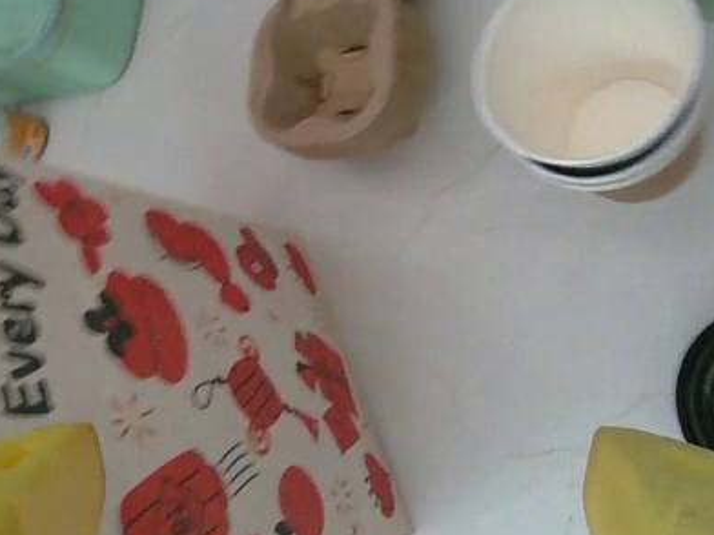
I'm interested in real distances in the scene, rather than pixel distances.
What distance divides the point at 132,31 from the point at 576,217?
0.44m

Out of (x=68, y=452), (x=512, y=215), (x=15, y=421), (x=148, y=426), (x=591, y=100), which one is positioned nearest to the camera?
(x=68, y=452)

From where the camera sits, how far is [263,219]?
1.743ft

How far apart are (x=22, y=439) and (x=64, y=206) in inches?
9.99

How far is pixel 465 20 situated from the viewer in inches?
18.20

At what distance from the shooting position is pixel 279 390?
1.247ft

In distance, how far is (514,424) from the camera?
0.41 metres

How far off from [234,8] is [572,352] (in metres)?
0.39

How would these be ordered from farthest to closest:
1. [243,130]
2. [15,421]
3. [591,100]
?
[243,130] > [591,100] > [15,421]

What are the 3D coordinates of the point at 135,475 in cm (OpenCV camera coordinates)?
(-8.5, 7.9, 27.8)

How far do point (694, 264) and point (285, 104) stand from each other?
256 mm

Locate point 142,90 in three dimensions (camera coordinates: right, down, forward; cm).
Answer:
(-19.2, -15.9, 62.6)

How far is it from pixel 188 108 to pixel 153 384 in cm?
34.1

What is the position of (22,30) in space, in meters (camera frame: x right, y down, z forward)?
(-0.284, -0.201, 0.581)

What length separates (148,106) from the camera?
619 millimetres

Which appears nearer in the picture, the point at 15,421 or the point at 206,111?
the point at 15,421

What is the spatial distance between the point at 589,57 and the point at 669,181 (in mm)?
75

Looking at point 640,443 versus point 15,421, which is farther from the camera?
point 15,421

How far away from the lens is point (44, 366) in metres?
0.27

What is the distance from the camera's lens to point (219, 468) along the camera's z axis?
1.041ft

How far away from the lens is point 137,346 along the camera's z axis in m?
0.31

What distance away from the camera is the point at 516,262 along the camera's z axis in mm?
425

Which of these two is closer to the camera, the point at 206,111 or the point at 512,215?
the point at 512,215
